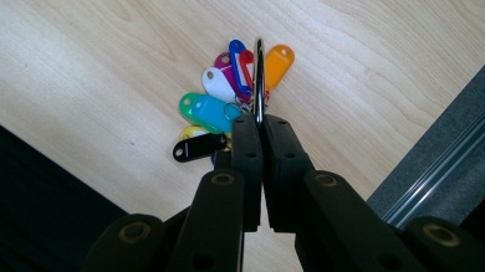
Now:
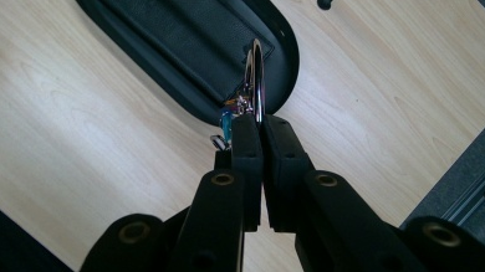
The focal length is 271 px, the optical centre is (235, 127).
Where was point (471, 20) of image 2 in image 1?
out of view
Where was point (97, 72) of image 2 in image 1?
out of view
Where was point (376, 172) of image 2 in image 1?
[446, 3]
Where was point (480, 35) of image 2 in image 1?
out of view
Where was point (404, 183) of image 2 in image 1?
[484, 20]
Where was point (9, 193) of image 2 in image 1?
out of view
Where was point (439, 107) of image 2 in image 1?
out of view
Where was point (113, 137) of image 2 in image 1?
out of view
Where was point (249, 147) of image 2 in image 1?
on the gripper
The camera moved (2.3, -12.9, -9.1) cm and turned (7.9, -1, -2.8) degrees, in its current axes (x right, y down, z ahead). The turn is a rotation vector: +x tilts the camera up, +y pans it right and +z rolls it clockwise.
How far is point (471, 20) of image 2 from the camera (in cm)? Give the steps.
Match in image 1: out of view, so can't triangulate
Depth ~ 35.9 cm
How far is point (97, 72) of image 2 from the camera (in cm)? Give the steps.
Match in image 1: out of view, so can't triangulate
Depth ~ 31.6 cm
